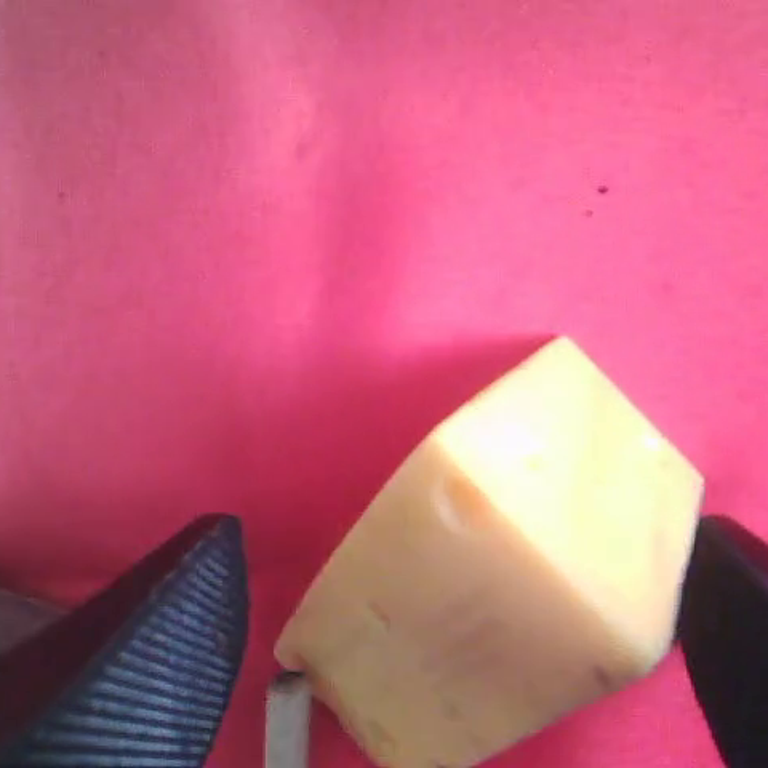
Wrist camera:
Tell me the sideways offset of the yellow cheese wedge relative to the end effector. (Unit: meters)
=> It comes to 0.004 meters to the right.
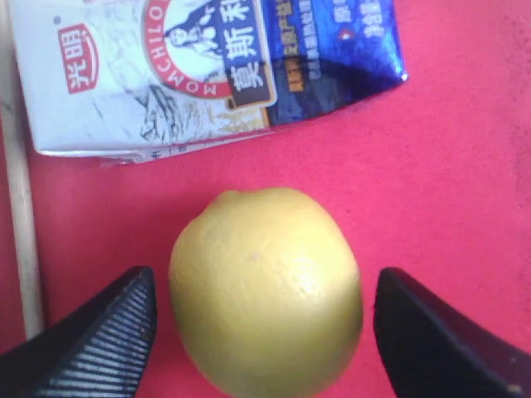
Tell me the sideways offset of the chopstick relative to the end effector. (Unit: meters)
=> It comes to 0.091 meters to the left.
